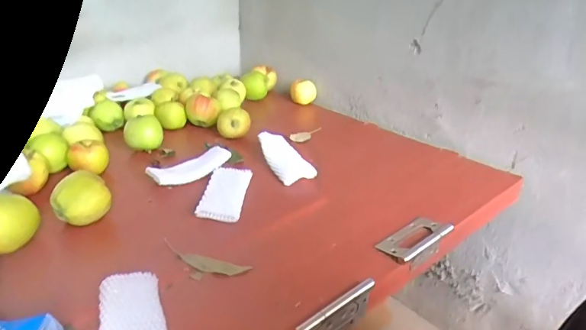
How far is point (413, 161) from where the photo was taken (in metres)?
0.675

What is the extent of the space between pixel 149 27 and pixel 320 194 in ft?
2.654

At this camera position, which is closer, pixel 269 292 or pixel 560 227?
pixel 269 292

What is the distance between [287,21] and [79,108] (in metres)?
0.500

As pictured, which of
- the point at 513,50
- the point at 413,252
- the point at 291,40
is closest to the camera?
the point at 413,252

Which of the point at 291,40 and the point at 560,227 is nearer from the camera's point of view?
the point at 560,227

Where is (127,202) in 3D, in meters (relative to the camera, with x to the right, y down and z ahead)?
(-0.236, 0.053, 0.618)

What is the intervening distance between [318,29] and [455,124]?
1.263 ft

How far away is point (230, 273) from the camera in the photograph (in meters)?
0.473

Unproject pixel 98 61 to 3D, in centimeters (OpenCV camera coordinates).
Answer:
(-53.1, -28.3, 118.5)

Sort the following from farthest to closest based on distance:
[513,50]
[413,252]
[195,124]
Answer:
[195,124], [513,50], [413,252]

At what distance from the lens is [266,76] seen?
1.031 meters

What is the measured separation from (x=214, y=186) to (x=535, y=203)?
0.484 m

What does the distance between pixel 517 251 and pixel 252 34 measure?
82.5 cm

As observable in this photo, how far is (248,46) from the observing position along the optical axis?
120.9cm

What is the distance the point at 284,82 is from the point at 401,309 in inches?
24.88

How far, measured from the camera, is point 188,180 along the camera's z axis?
633mm

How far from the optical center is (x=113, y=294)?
410 millimetres

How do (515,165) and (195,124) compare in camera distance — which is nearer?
(515,165)

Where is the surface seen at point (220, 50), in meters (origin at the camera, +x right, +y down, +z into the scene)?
(-0.202, -0.319, 1.211)

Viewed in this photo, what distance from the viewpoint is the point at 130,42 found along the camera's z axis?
1.181 m

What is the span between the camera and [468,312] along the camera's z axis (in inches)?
32.57

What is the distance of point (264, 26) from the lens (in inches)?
43.79
